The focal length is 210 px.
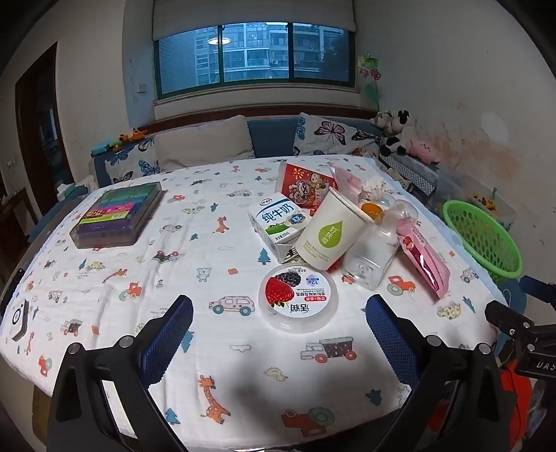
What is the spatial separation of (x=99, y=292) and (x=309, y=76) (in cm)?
233.0

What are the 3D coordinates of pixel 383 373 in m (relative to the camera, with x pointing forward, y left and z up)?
(0.162, -0.106, -0.136)

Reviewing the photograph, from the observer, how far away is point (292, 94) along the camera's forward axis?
1.69 m

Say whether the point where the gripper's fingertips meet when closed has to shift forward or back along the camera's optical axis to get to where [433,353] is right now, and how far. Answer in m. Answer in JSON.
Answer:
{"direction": "back", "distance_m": 0.077}

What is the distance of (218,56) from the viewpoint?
4.835 feet

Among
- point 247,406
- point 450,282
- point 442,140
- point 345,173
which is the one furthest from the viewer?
point 442,140

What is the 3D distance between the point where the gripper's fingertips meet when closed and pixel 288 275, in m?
0.12

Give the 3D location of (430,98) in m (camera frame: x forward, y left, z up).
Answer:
(0.909, -1.004, 0.911)

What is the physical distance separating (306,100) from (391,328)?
7.038 feet

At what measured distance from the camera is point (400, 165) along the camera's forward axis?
116.2cm

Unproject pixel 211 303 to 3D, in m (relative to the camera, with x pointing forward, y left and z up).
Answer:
(0.242, 0.079, -0.080)

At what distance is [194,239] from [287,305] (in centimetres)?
20.8

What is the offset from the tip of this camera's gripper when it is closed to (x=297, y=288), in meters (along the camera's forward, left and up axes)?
(0.105, -0.023, -0.024)

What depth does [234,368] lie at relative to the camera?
0.18 m

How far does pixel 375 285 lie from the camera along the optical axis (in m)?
0.24

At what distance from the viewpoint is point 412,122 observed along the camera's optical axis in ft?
3.55

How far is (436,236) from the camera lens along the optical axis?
326 millimetres

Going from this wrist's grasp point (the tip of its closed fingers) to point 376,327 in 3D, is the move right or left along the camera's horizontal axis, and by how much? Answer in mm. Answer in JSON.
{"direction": "right", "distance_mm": 50}

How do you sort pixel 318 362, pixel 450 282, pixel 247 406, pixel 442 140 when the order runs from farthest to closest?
pixel 442 140
pixel 450 282
pixel 318 362
pixel 247 406

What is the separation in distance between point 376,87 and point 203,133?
138.7 cm

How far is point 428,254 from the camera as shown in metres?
0.23

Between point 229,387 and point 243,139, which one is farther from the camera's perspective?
point 243,139

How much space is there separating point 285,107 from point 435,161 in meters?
1.15

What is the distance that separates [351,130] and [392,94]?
2.063 ft

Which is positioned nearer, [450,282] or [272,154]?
[450,282]

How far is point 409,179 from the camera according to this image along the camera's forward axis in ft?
3.54

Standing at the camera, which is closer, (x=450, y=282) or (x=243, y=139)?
(x=450, y=282)
